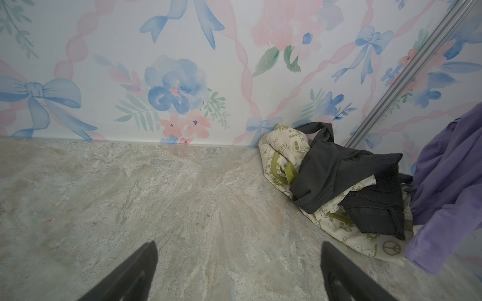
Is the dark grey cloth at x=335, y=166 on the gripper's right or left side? right
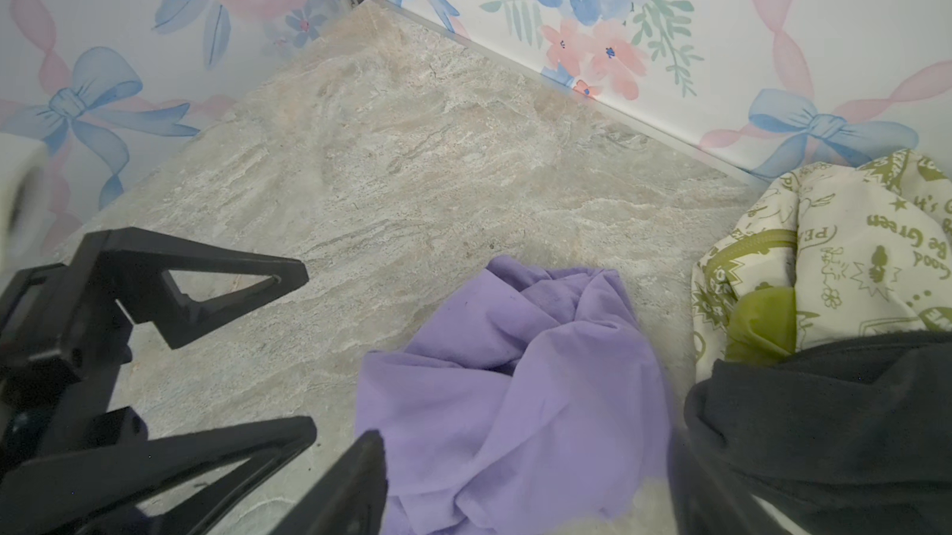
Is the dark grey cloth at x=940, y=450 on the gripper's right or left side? right
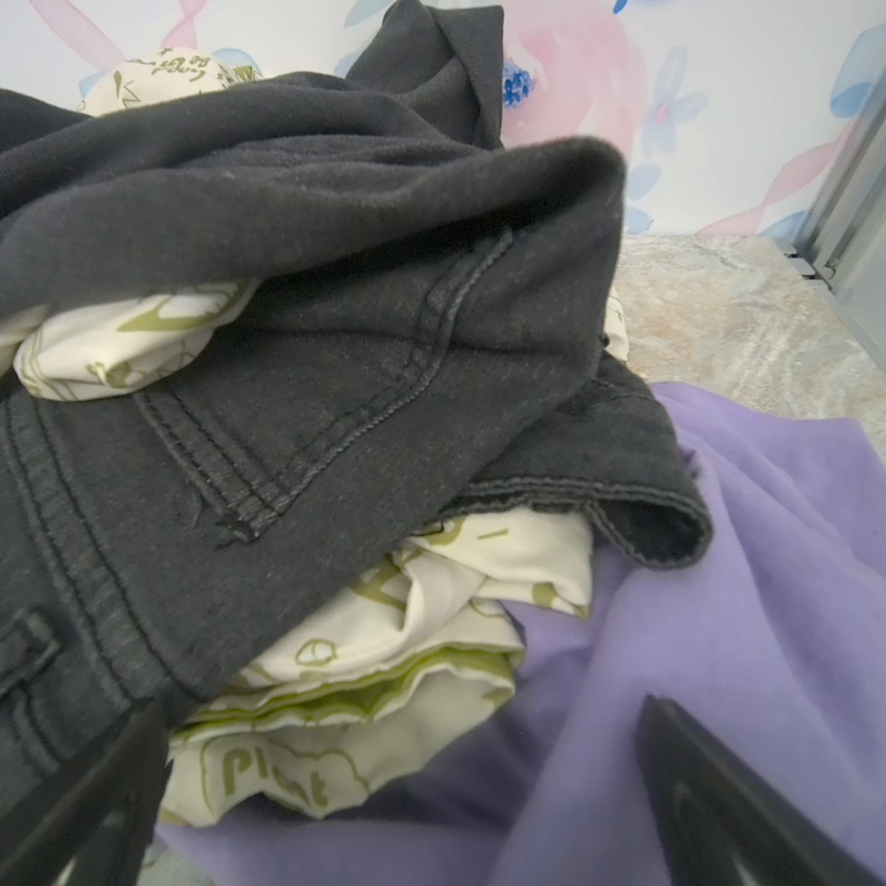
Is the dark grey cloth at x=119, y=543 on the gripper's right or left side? left
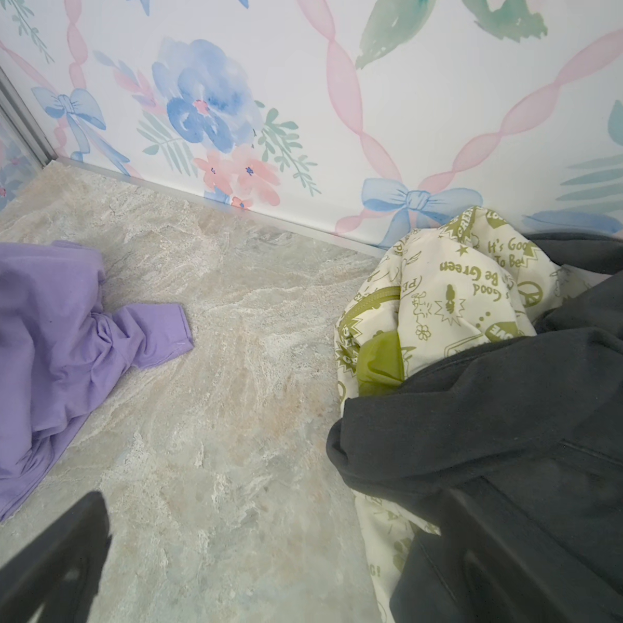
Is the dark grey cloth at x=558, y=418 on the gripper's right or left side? right
